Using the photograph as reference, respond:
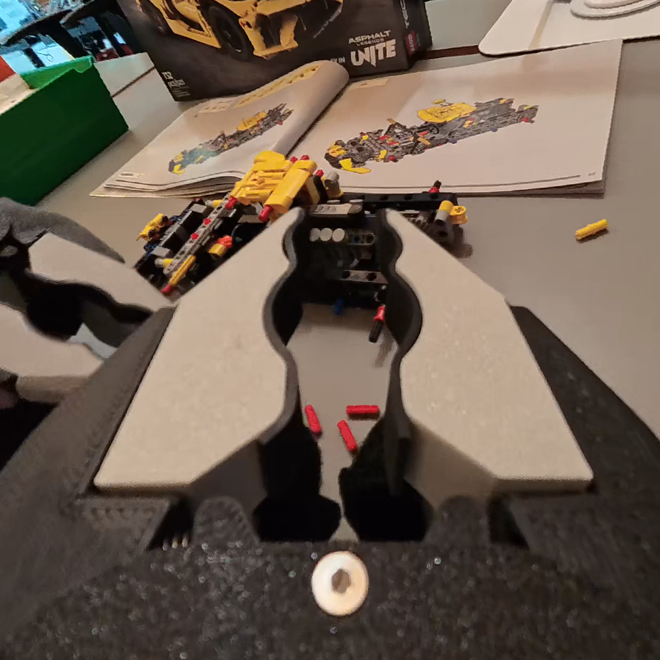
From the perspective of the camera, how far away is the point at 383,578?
0.179 feet

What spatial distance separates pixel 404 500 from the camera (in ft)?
0.628

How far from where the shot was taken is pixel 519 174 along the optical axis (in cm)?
28.2

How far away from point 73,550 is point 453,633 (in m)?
0.045

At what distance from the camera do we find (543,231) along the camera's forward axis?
0.249m

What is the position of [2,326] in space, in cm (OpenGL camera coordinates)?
(-13.7, 0.4, -20.5)

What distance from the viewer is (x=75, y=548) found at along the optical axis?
0.062 meters

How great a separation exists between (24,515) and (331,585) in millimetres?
40

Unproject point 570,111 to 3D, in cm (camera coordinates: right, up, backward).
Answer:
(17.1, 15.6, -30.2)

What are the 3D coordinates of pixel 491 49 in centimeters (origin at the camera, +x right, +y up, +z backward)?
(15.5, 27.0, -40.1)

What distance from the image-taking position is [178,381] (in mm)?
81

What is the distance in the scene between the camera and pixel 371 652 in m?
0.050

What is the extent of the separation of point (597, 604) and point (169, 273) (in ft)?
0.987

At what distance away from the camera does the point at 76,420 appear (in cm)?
7.7

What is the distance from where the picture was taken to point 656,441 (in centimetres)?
7.0
